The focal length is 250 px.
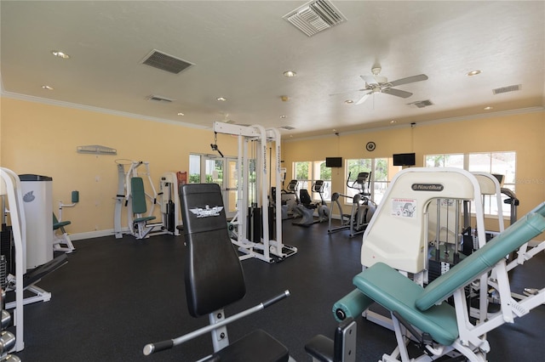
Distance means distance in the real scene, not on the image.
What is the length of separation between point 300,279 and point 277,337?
1.29 metres

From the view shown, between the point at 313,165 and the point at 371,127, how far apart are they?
253 centimetres

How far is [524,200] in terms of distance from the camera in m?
5.32

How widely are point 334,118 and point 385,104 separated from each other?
54.0 inches

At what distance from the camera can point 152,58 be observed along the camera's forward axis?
10.2 feet

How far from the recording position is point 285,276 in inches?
139

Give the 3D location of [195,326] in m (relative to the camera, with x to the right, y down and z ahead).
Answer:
(-0.72, 1.36, 2.37)

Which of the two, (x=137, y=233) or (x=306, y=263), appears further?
(x=137, y=233)

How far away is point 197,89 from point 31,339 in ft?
11.8

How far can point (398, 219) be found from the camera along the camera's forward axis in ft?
6.86

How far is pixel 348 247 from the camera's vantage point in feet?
16.3

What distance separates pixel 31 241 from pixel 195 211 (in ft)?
7.52

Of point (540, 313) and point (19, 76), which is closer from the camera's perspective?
point (540, 313)

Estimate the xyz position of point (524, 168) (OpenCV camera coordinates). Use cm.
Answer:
(523, -26, 527)

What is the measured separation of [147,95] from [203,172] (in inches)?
123

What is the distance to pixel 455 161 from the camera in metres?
6.22

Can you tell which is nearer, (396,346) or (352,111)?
(396,346)

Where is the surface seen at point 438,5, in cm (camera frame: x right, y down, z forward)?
(140, -148, 215)

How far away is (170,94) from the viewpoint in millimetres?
4461

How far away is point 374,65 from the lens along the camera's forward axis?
3248mm

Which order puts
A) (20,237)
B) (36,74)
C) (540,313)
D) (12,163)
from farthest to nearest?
(12,163)
(36,74)
(540,313)
(20,237)

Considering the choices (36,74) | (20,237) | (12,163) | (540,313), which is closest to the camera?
(20,237)

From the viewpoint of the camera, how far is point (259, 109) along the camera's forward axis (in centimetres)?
532
